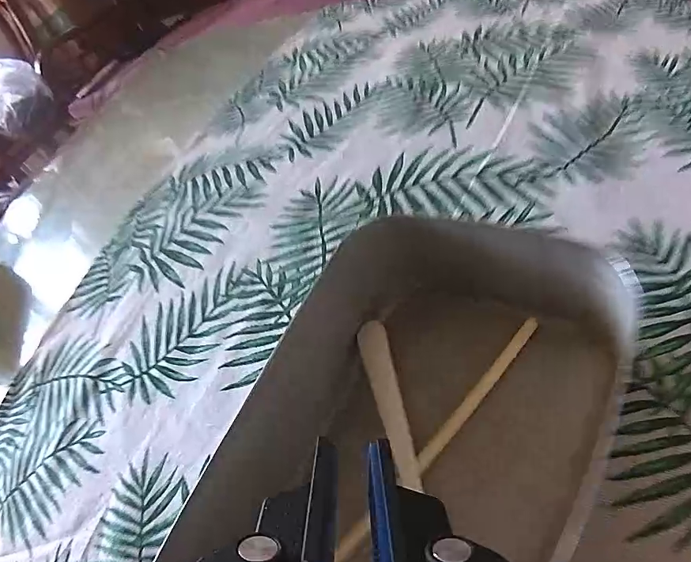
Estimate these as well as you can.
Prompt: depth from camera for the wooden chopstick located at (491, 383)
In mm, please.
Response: 196 millimetres.

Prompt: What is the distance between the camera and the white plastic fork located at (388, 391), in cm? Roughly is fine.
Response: 20 centimetres.

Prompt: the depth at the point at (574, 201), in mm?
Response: 246 millimetres.

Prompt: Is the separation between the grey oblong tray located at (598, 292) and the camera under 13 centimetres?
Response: Nope.

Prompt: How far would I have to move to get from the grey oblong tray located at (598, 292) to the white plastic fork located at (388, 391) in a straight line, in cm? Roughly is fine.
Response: 10 centimetres.

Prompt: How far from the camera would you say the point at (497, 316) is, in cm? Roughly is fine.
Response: 21 centimetres.

